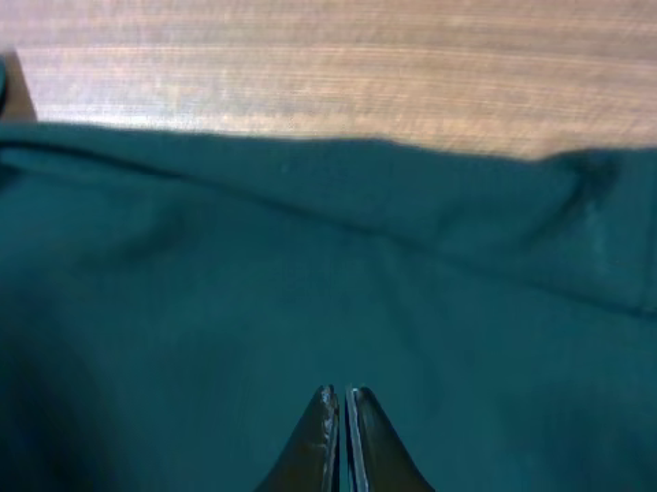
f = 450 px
- Need to know how much deeper pixel [67, 340] is than pixel [579, 316].
1) 0.105 m 2) 0.228 m 3) 0.049 m
- 3) 0.049 m
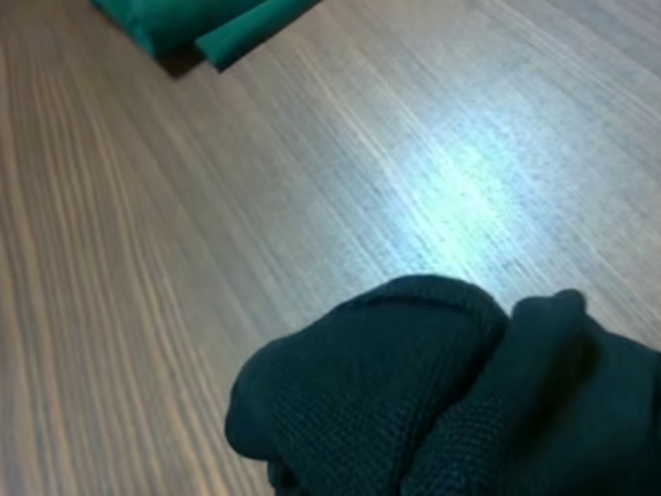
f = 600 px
- Need to know how much deeper pixel [114, 145] is than pixel [475, 183].
1) 0.055 m 2) 0.108 m 3) 0.077 m
- 2) 0.108 m
